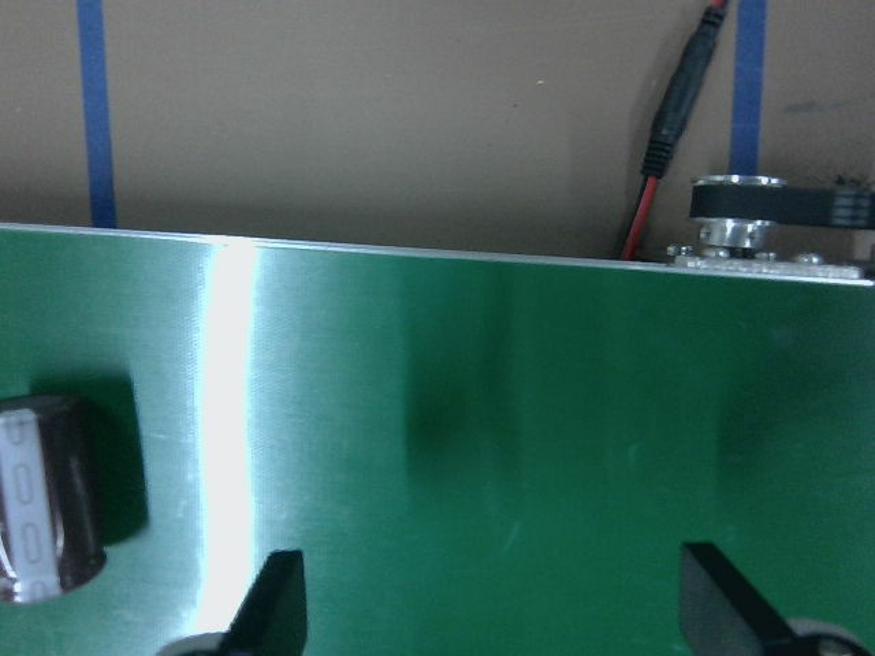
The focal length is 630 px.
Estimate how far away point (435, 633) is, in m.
0.186
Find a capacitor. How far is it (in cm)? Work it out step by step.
Position in the image: (52, 554)
Opposite edges: (52, 397), (52, 596)
Size in pixels = 596 - 397 = 199 px
Actual size ≈ 5.6 cm
Distance = focal length × actual size / size in pixels = 630 × 5.6 / 199 = 17.7 cm
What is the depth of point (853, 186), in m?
0.222
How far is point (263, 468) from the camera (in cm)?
18.3
